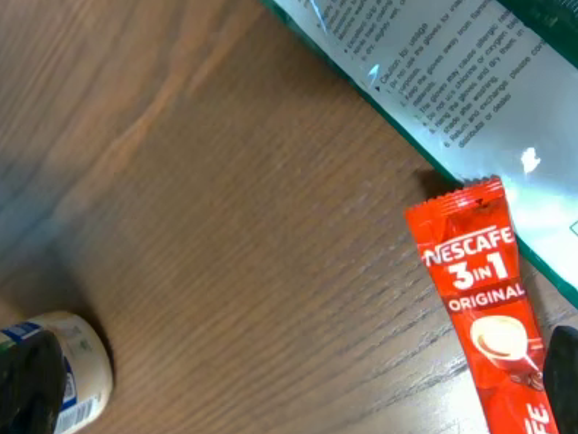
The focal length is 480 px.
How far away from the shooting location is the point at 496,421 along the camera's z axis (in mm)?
169

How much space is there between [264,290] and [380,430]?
76mm

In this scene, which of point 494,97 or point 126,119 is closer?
point 494,97

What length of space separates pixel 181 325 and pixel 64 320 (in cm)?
8.0

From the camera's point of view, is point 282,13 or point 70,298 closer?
point 282,13

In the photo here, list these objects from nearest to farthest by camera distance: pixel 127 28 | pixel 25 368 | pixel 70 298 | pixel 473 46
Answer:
pixel 25 368, pixel 473 46, pixel 127 28, pixel 70 298

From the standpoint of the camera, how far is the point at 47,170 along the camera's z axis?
0.907ft

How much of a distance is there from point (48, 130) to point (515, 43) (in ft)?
0.805

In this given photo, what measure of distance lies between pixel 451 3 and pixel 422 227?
0.238 ft

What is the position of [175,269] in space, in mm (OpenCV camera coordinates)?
(-57, 26, 240)

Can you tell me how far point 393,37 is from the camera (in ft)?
0.524

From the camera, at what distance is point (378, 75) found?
0.168 metres

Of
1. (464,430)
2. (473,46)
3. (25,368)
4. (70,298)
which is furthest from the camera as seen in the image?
(70,298)

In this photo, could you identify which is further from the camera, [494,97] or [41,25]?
[41,25]

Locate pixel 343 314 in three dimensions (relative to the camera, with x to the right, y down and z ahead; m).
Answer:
(0.023, 0.041, 0.199)

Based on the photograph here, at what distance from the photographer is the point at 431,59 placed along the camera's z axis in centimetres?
15.5

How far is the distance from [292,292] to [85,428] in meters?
0.175

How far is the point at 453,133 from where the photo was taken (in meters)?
0.159

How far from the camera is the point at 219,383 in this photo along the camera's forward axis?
0.775 feet

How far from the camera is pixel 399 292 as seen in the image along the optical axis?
187 mm

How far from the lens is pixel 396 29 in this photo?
158 mm

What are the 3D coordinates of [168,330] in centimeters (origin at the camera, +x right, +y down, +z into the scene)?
(-6.2, 5.9, 24.8)

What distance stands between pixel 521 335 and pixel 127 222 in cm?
19.1
